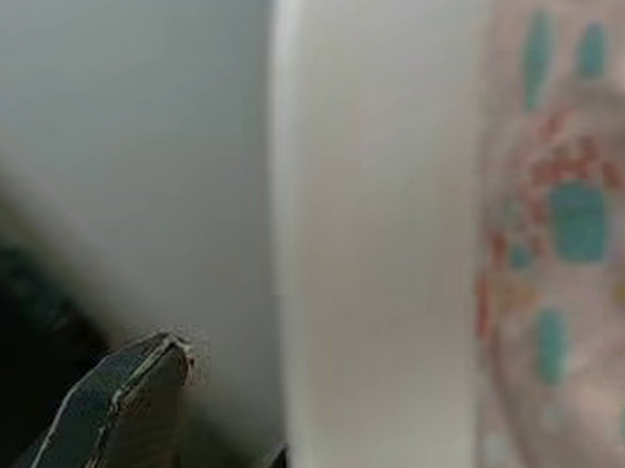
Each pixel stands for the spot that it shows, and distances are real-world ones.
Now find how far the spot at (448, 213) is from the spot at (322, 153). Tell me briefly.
8.2 cm or so.
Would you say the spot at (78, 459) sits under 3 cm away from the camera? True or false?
False
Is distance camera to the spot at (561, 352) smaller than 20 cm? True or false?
False
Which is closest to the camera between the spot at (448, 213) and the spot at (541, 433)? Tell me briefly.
The spot at (541, 433) is closest.
